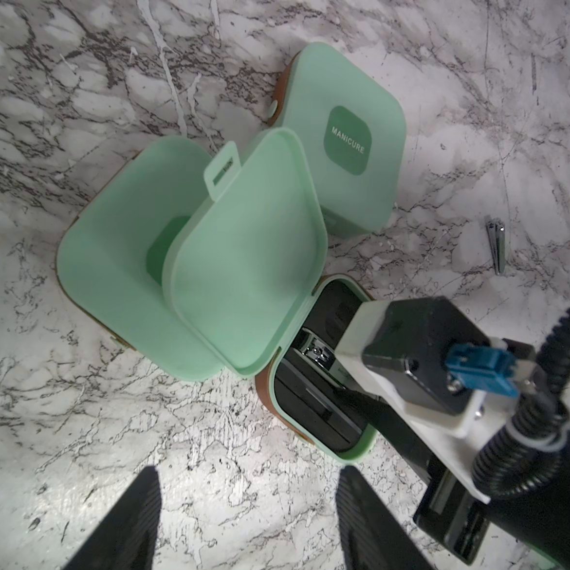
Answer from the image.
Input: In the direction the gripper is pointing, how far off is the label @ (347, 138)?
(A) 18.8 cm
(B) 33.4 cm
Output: A
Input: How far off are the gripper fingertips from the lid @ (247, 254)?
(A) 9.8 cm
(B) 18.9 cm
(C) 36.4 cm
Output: A
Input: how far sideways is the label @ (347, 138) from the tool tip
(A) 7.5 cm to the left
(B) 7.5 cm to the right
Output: B
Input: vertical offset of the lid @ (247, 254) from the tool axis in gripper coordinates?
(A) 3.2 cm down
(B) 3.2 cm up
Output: B
